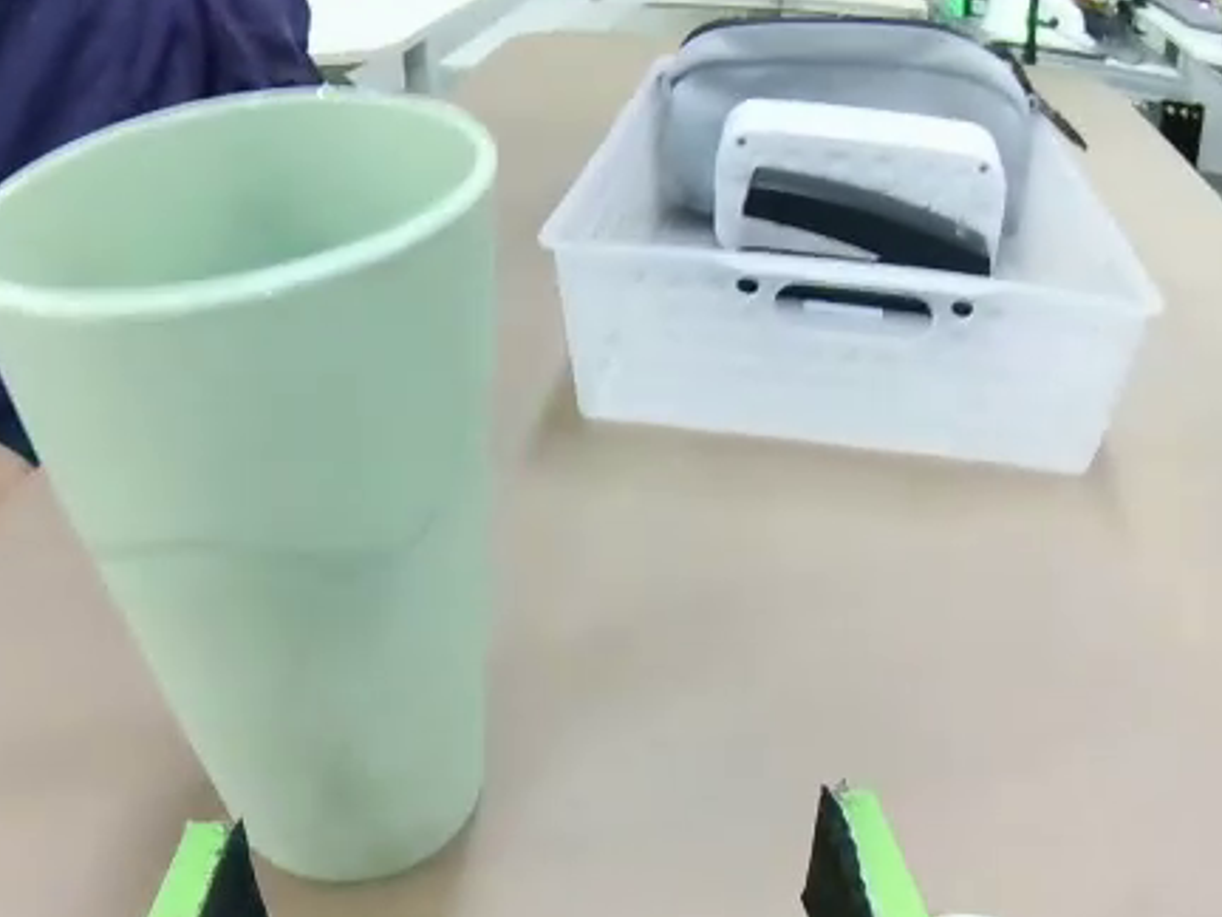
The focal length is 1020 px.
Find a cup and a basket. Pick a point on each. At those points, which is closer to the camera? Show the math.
Cup: at (236, 295), depth ≈ 11.6 cm
Basket: at (1002, 366), depth ≈ 29.1 cm
Depths: 11.6 < 29.1
Answer: cup
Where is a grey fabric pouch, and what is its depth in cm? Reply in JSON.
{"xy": [844, 60], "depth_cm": 43.3}
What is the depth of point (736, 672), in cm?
26.8
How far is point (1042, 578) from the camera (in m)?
0.28
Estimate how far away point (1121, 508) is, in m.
0.30
